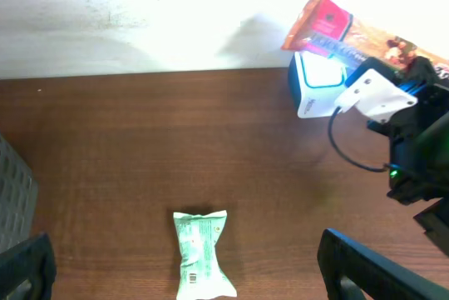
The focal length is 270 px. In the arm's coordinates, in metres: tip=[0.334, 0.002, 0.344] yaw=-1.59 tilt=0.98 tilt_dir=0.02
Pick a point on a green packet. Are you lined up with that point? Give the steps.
Green packet: at (204, 282)
Spot straight below the gripper: (200, 292)
Gap right in the picture ≈ 0.007 m
Gap up in the picture ≈ 0.012 m
Picture right, in the arm's axes = (cos(yaw), sin(yaw)) = (cos(-1.59), sin(-1.59)) = (-0.019, -1.000)
Picture up, in the arm's axes = (-sin(yaw), cos(yaw)) = (1.000, -0.019)
Move = gap right * picture right + gap up * picture up = 0.007 * (-0.019, -1.000) + 0.012 * (1.000, -0.019) = (0.012, -0.007) m
New position = tip + move = (0.334, 0.002) + (0.012, -0.007) = (0.346, -0.005) m
Distance to move = sqrt(0.012^2 + (-0.007)^2) = 0.014 m
Lined up (within 0.02 m)? 0.014 < 0.02, so yes
